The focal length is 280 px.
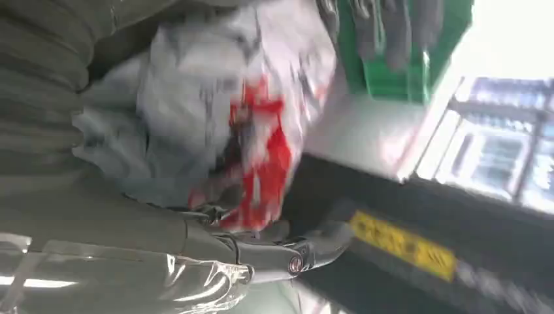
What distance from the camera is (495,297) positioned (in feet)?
0.688

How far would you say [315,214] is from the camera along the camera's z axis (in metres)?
0.317

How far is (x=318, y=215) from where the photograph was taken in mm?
314

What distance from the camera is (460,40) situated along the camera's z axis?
509 mm
